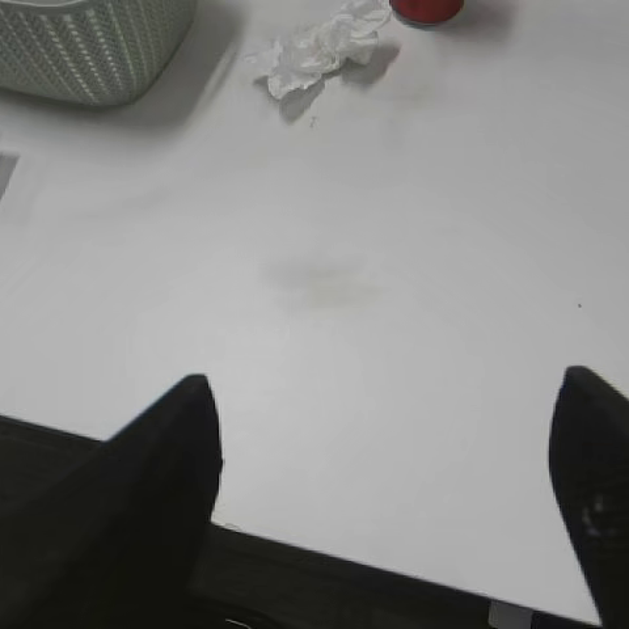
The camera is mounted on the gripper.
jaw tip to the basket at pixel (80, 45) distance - 0.323 m
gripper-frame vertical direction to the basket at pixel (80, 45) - up
